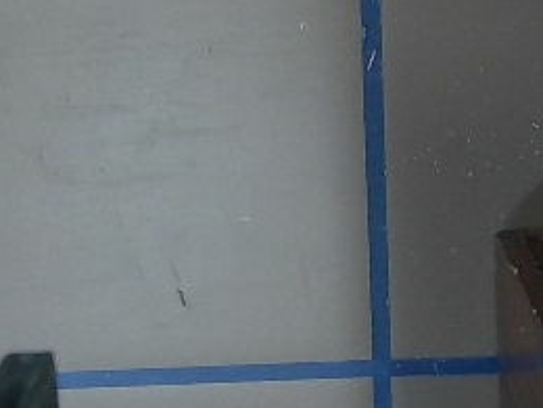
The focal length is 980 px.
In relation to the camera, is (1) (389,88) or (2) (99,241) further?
(2) (99,241)

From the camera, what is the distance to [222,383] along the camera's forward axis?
0.53 meters

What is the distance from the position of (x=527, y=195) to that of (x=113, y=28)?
21.9cm

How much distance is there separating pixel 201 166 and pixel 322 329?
0.11 m

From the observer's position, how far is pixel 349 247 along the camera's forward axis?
0.50 m

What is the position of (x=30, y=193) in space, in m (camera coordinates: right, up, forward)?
(-0.122, 0.006, 0.496)

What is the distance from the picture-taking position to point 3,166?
49.2 centimetres

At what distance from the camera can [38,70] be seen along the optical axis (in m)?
0.48

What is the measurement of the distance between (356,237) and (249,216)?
0.180 feet

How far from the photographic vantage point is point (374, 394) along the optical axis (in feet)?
1.72

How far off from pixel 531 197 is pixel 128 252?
0.20 meters

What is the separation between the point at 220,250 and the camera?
1.646 ft

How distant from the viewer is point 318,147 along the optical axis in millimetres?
482

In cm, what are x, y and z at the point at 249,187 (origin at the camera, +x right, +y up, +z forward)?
(-1.1, 0.9, 49.0)

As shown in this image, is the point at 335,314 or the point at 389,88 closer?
the point at 389,88

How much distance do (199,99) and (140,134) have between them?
0.114 feet

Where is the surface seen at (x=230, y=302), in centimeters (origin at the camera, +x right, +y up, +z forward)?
(-2.1, -5.0, 51.0)

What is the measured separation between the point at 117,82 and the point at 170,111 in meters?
0.03

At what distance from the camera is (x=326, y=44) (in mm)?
466

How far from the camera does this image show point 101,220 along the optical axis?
499 millimetres
